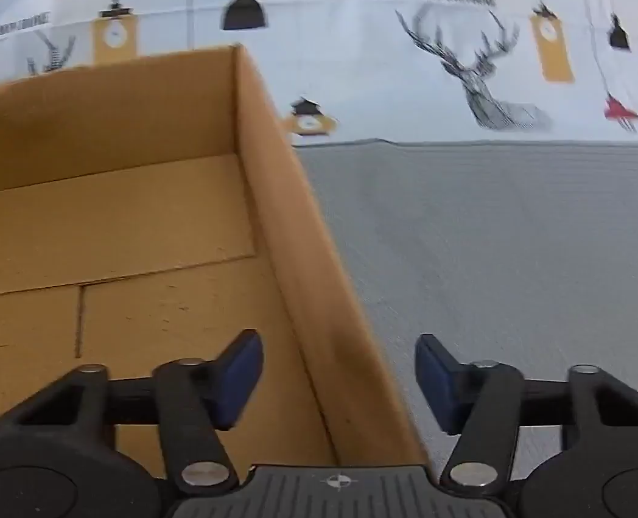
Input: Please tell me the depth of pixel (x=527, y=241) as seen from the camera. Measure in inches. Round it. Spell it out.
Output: Fifteen inches.
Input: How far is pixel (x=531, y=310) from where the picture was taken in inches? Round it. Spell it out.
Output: Thirteen inches.
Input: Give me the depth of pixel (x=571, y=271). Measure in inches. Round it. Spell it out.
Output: Fourteen inches.
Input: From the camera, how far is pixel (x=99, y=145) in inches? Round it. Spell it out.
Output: Fourteen inches.
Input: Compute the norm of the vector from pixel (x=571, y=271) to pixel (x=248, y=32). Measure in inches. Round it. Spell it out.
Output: Eighteen inches.
